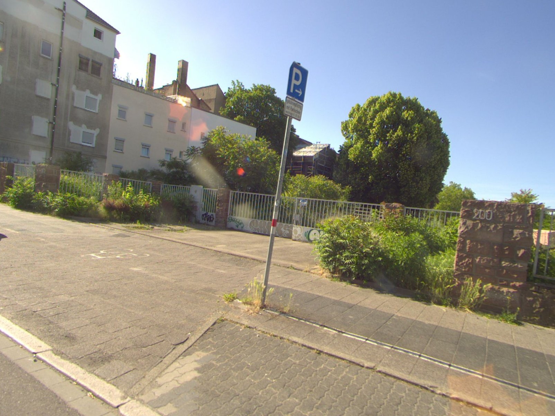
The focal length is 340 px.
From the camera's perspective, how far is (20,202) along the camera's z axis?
1413cm

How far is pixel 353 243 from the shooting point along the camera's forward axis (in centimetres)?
687

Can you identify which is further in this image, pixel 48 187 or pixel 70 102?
pixel 70 102

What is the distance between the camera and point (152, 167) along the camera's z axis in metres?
43.2

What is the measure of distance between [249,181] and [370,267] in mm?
15447

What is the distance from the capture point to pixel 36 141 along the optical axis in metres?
34.0

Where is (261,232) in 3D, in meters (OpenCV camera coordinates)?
(-0.68, 1.00, 14.27)

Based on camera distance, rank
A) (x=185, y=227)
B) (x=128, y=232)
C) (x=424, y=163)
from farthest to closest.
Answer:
(x=424, y=163) > (x=185, y=227) > (x=128, y=232)

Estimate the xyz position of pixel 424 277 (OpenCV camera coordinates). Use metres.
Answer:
(2.78, 1.27, 6.40)

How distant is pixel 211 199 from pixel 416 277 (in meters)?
11.1

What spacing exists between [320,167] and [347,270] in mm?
62788

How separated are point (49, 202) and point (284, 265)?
10518mm

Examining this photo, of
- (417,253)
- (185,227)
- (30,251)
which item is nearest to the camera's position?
(417,253)

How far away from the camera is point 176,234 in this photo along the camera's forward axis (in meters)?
11.5

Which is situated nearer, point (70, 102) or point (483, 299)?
point (483, 299)

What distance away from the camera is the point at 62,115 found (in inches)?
1402

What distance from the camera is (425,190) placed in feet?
145

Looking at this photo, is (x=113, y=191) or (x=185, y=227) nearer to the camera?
(x=185, y=227)

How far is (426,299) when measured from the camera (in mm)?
6031

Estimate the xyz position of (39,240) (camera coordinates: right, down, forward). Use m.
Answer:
(-5.68, 0.74, 8.24)

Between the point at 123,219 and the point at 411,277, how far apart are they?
11.2 m

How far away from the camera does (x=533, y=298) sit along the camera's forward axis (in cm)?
526

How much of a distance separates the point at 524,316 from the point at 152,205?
1317cm
